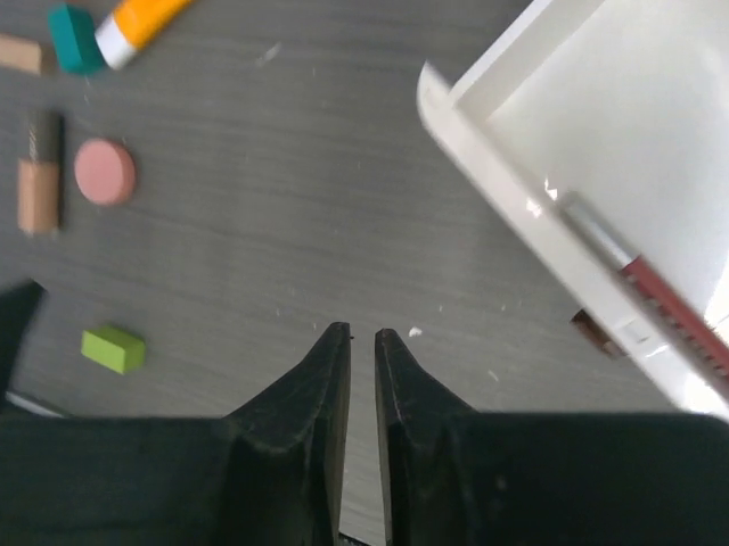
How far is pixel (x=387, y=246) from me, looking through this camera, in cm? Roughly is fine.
37
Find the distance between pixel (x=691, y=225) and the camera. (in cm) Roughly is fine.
23
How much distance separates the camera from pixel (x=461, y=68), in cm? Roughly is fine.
33
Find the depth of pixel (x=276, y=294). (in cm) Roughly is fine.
41
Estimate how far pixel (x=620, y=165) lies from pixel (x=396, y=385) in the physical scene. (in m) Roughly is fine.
0.20
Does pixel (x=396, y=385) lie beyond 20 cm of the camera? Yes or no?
No.
